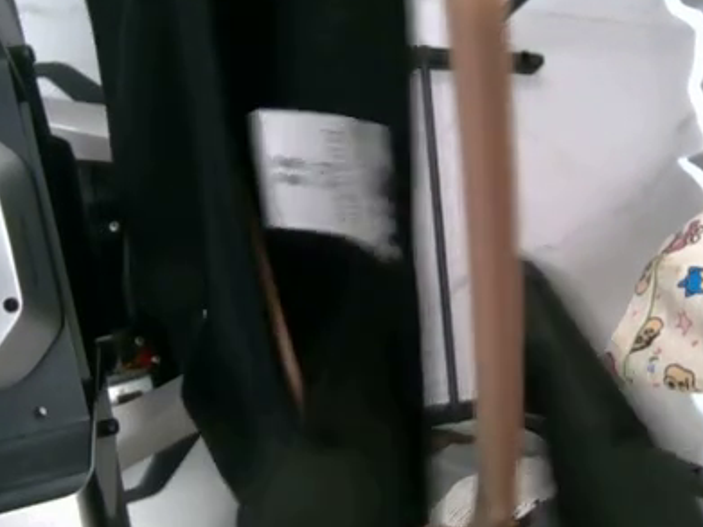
**Tell me the distance from the viewpoint to the spot at (678, 303). I need it in m. Digits only.**
0.55

**What's the length of the vector from the spot at (628, 101) to the spot at (662, 348), in m? Digits only.**
0.95

**How far away from the viewer does the spot at (527, 162) sit, in m? Digits only.**
1.23

**When you look at this photo, can you tell me which of the two, the spot at (628, 101) or the spot at (662, 348), is positioned farther away from the camera that took it?**
spot at (628, 101)

**camera to the spot at (671, 112) distance pls
I need it in m. Digits only.**
1.33

